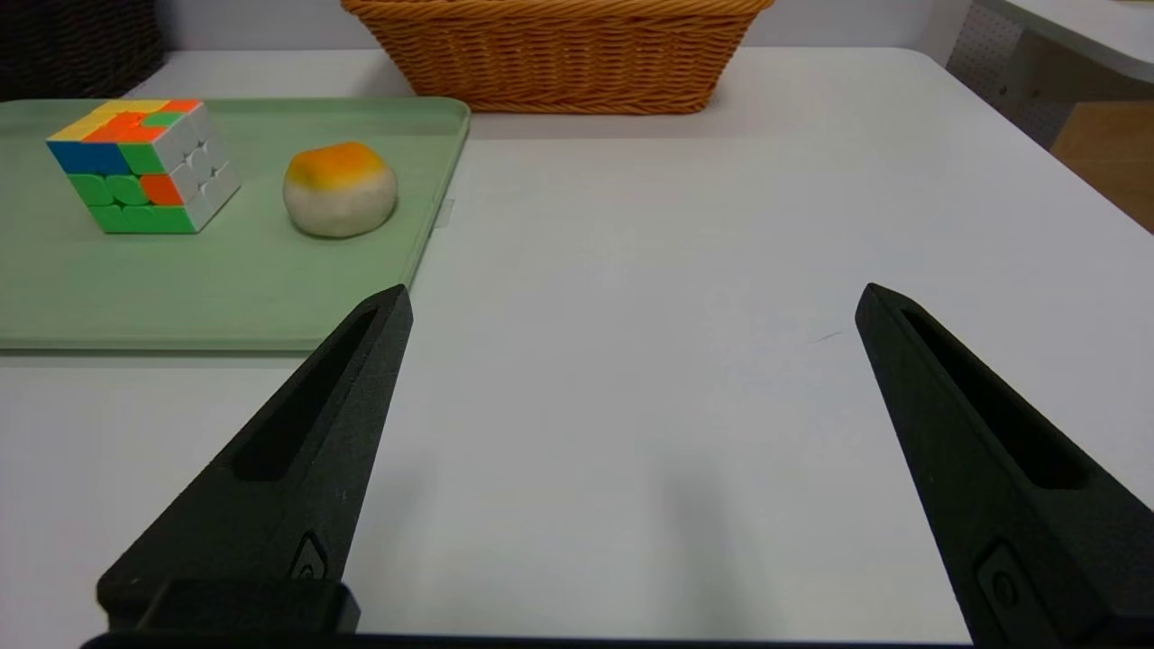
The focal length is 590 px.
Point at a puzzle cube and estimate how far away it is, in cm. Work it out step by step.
Location: (141, 159)
Endpoints: (111, 101), (193, 233)
Span in pixels = sqrt((193 - 111)^2 + (233 - 101)^2) = 155 px
Physical span: about 8.6 cm
Depth = focal length * physical span / span in pixels = 590 * 8.6 / 155 = 32.7 cm
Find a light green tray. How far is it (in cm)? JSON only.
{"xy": [242, 287], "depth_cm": 29.7}
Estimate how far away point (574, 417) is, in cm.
23.8
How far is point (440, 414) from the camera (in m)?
0.24
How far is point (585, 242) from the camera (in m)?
0.33
